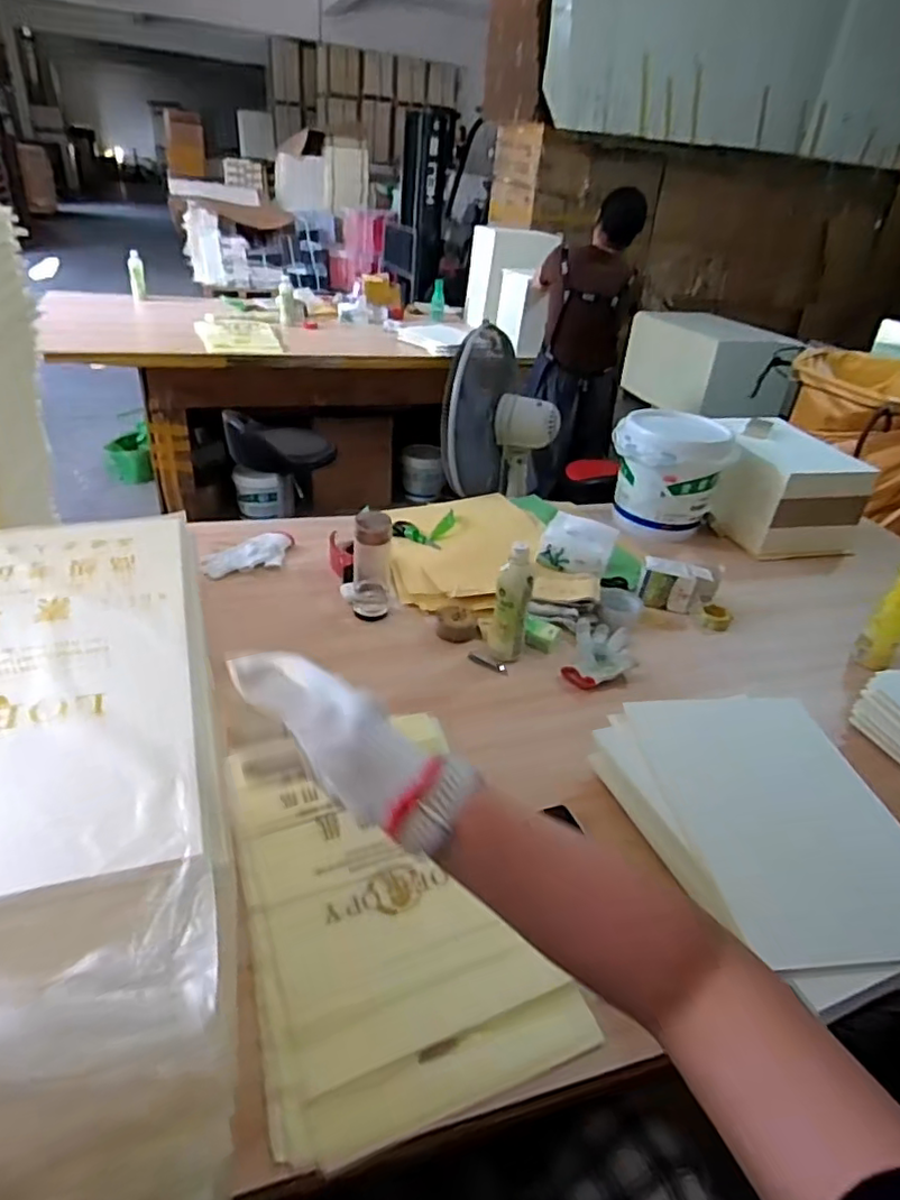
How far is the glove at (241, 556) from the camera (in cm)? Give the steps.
Opposite edges: (200, 564), (293, 546)
Real size ≈ 19.3 cm
Size in the image = √((293 − 200)² + (564 − 546)²) = 95 px
Focal length ≈ 670 px
Distance from the camera = focal length × real size / size in the image = 670 × 19.3 / 95 = 136.1 cm
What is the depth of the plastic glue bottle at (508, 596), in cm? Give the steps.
Opposite edges: (520, 543), (502, 664)
Real size ≈ 20.7 cm
Size in the image = √((520 − 502)² + (664 − 543)²) = 122 px
Distance from the camera = focal length × real size / size in the image = 670 × 20.7 / 122 = 113.7 cm
